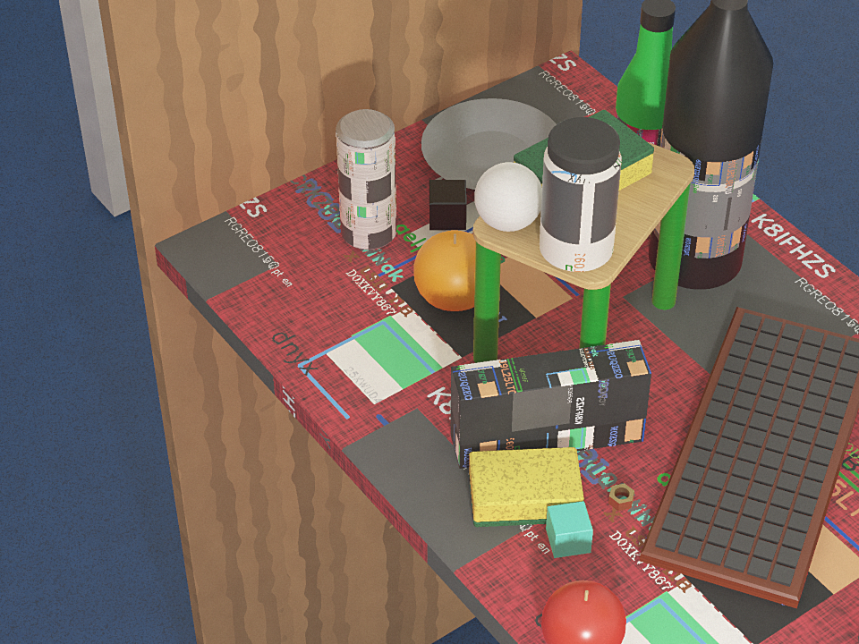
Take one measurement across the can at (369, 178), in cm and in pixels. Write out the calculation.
Real span ≈ 5.2 cm
Opposite edges: (338, 180), (395, 178)
Apparent span = √((395 − 338)² + (180 − 178)²) = 57 px
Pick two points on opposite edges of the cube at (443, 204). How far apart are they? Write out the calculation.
Real span ≈ 3.5 cm
Opposite edges: (429, 204), (466, 204)
Apparent span = 466 − 429 = 37 px
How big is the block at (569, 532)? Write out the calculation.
Real span ≈ 4.2 cm
Opposite edges: (565, 503), (573, 555)
Apparent span = √((573 − 565)² + (555 − 503)²) = 53 px
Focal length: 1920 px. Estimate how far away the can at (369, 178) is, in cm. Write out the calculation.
Distance from the camera = focal length × real span / apparent span = 1920 × 5.2 / 57 = 175.2 cm
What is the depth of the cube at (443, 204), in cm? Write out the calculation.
Distance from the camera = focal length × real span / apparent span = 1920 × 3.5 / 37 = 181.6 cm
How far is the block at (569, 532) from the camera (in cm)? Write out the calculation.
Distance from the camera = focal length × real span / apparent span = 1920 × 4.2 / 53 = 152.2 cm
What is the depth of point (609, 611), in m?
1.456
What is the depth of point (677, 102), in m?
1.645
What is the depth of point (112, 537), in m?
2.744
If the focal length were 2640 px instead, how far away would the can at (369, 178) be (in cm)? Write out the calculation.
Distance from the camera = focal length × real span / apparent span = 2640 × 5.2 / 57 = 240.8 cm
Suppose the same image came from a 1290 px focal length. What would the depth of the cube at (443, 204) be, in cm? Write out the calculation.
Distance from the camera = focal length × real span / apparent span = 1290 × 3.5 / 37 = 122.0 cm
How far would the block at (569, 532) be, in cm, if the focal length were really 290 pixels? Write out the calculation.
Distance from the camera = focal length × real span / apparent span = 290 × 4.2 / 53 = 23.0 cm
